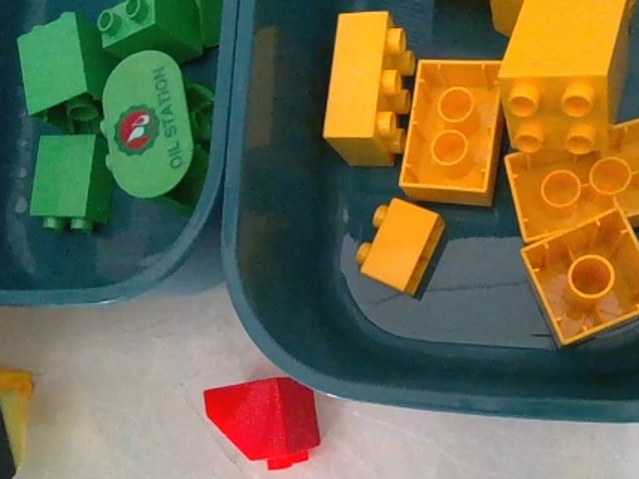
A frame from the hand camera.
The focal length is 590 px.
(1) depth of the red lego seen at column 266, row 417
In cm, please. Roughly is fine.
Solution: Somewhere near 21 cm.
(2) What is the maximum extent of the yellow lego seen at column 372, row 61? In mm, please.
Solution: That's around 55 mm.
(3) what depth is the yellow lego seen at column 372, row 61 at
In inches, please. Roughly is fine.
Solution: Its depth is about 8 in.
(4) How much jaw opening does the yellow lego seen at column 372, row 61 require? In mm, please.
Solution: Around 30 mm, I'd say.
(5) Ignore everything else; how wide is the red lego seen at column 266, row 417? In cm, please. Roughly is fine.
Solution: roughly 4 cm
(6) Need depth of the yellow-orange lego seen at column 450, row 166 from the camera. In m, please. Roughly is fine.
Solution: About 0.21 m from the camera.
